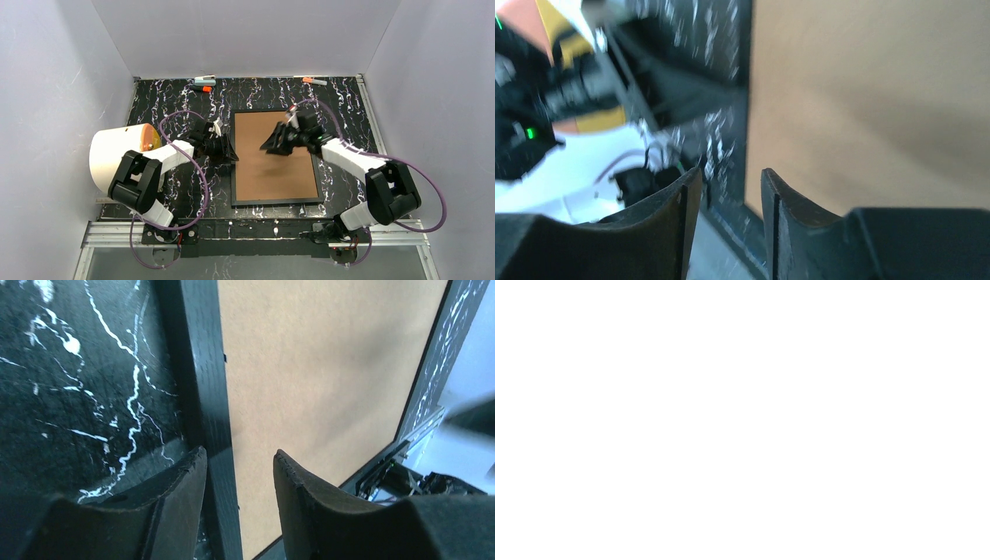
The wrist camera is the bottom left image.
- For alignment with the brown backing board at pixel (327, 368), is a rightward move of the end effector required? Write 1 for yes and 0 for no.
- 1
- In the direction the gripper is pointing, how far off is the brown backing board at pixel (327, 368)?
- 8.3 centimetres from the fingertips.
